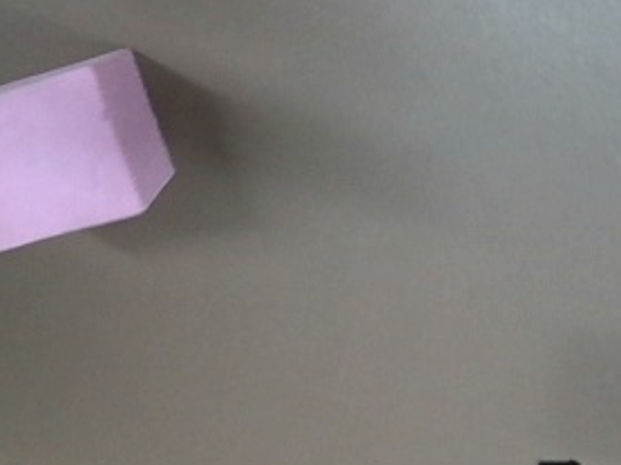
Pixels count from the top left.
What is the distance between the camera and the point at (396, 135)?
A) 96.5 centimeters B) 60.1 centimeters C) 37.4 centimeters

C

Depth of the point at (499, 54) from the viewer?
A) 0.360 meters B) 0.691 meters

A

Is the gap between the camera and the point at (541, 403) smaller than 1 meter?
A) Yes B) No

A

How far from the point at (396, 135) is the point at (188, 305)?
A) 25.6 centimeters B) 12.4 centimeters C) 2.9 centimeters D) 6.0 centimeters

B

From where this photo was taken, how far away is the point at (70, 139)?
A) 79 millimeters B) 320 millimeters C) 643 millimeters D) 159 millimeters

B

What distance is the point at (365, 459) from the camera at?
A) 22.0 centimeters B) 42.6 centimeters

B

